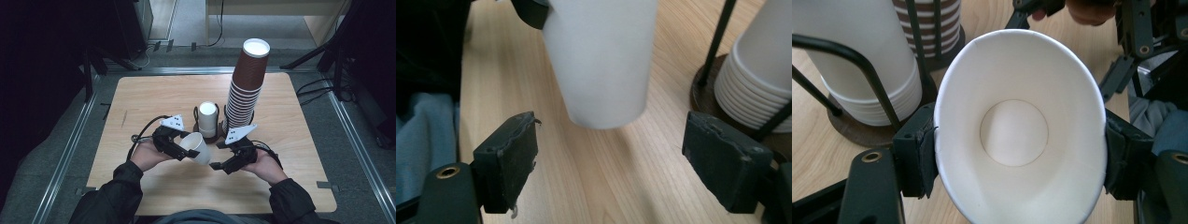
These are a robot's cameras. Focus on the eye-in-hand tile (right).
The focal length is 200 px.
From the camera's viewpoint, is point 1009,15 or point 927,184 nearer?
point 927,184

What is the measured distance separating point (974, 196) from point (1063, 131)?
0.050m

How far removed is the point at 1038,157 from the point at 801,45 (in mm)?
129

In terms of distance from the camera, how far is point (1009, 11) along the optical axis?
33.6 cm

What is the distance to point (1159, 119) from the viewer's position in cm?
28.4

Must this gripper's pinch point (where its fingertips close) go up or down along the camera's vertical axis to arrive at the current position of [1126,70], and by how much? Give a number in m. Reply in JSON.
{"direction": "up", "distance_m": 0.035}

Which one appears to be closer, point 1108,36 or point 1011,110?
point 1011,110

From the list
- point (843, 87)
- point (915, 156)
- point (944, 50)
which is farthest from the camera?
point (944, 50)

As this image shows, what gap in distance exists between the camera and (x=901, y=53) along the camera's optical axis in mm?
157

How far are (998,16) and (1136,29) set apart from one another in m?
0.234

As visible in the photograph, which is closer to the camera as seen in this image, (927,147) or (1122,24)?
(927,147)

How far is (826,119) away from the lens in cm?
20.4

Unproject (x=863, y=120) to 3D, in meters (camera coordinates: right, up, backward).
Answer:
(-0.119, -0.008, -0.189)

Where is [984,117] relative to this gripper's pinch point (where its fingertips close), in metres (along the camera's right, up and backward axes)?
(-0.013, 0.004, -0.011)

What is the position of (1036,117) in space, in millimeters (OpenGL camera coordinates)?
(27, -3, -118)

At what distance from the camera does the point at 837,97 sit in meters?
0.159

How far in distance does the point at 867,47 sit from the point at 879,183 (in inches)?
4.14

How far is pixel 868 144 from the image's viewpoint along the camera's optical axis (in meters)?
0.190

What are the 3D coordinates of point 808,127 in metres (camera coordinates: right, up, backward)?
(-0.178, -0.015, -0.197)

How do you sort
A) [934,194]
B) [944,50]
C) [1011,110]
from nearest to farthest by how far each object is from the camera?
[1011,110], [934,194], [944,50]

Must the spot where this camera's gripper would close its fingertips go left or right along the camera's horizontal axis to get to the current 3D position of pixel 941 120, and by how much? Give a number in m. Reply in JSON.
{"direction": "left", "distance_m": 0.029}

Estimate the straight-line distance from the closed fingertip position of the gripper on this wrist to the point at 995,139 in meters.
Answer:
0.014

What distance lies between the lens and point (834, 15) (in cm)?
10.4

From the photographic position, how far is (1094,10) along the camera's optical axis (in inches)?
6.57

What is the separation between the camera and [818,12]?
0.101m

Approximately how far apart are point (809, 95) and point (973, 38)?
0.205m

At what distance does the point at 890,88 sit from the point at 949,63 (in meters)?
0.108
